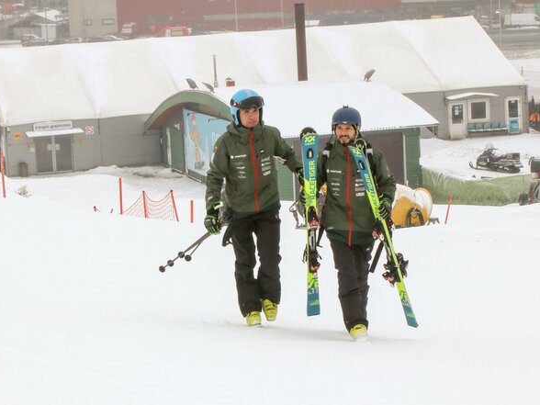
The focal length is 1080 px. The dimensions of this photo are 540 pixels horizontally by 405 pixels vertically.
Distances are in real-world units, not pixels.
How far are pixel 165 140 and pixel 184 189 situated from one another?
586 centimetres

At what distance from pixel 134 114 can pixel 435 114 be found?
11.8 m

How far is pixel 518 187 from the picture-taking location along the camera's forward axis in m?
27.6

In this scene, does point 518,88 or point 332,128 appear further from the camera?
point 518,88

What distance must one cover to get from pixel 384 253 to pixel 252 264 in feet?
16.4

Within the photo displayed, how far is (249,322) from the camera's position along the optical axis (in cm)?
754

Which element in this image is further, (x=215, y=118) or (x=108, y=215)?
(x=215, y=118)

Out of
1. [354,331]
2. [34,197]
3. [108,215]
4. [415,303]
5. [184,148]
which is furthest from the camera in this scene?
[184,148]

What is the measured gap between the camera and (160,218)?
2246 cm

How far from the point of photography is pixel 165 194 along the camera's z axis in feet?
105

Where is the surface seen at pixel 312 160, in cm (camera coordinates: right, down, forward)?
(29, -29, 732)

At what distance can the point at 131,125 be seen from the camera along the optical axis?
39388mm

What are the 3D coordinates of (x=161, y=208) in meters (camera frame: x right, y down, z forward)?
(-2.49, 0.15, 24.60)

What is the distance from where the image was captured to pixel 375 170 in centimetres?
717

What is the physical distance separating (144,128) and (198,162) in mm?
5567

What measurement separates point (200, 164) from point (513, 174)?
32.1 feet

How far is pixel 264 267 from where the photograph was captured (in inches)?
299

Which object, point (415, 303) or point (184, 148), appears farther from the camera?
point (184, 148)

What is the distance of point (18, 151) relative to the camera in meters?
38.0

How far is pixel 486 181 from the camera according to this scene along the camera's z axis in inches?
1143

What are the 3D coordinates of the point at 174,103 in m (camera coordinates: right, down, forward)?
(-3.15, -3.29, 35.68)

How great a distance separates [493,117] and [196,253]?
106 ft

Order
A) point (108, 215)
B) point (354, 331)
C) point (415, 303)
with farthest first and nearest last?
point (108, 215) → point (415, 303) → point (354, 331)
